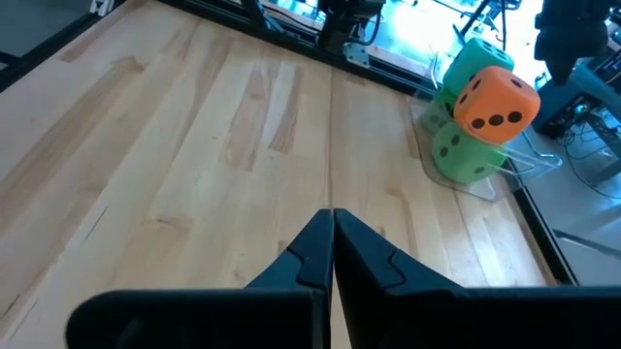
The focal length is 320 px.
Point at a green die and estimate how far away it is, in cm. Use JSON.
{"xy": [469, 159], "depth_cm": 47.7}
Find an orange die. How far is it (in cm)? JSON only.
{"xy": [497, 107], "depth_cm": 42.2}
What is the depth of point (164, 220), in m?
0.302
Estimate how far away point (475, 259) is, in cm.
41.7
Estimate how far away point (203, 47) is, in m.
0.515
